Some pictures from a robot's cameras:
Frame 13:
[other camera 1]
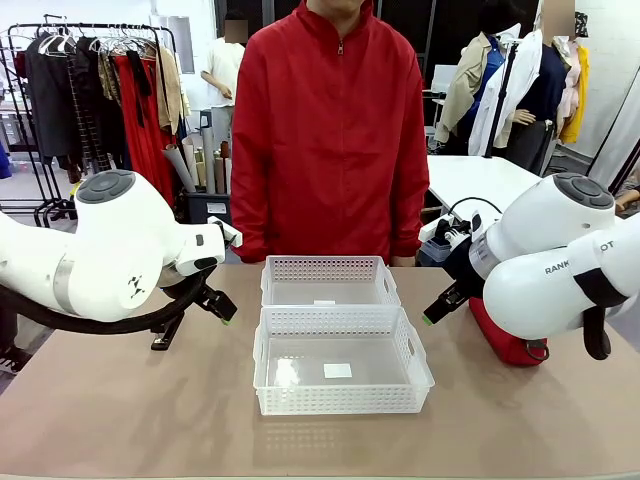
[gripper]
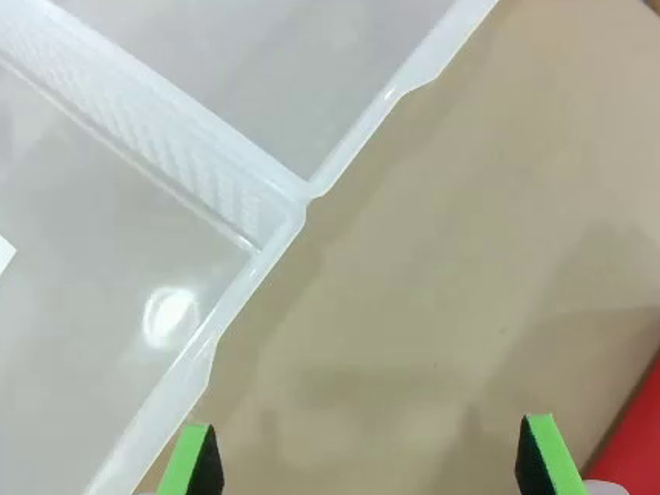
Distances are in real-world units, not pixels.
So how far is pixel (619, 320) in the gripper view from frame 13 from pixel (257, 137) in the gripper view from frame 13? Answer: approx. 216 mm
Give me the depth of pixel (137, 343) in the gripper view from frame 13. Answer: approx. 248 mm
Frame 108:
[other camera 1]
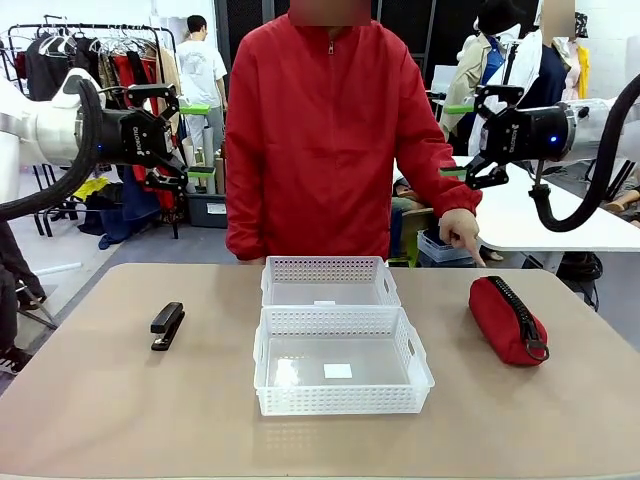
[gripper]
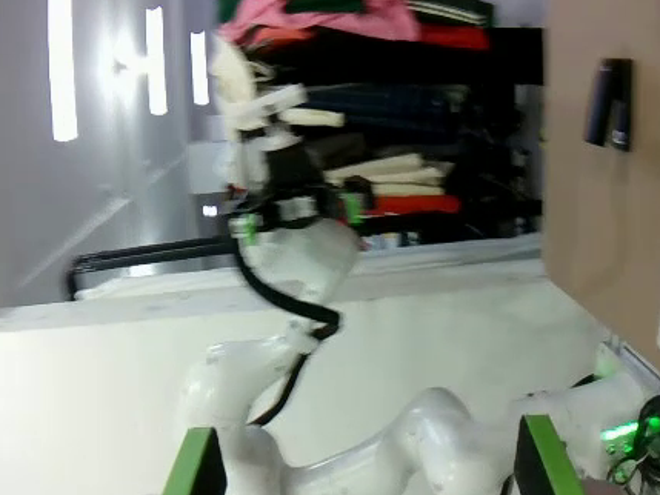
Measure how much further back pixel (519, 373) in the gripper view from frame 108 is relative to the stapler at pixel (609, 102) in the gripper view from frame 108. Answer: approx. 1428 mm
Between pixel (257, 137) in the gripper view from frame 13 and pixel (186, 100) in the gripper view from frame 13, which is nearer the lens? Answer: pixel (186, 100) in the gripper view from frame 13
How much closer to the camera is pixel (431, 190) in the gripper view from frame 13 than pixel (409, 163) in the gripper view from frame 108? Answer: 1617 mm
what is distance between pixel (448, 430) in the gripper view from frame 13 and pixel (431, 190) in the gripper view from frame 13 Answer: approx. 119 mm
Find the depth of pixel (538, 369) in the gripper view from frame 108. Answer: approx. 2042 mm
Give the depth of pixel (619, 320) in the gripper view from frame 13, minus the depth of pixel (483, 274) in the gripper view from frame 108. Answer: -1692 mm
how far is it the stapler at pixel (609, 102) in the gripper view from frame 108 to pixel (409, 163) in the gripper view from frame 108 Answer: approx. 1295 mm
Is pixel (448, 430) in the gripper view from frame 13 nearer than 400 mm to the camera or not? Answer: yes
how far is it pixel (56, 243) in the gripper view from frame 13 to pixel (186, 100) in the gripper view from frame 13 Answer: approx. 111 mm
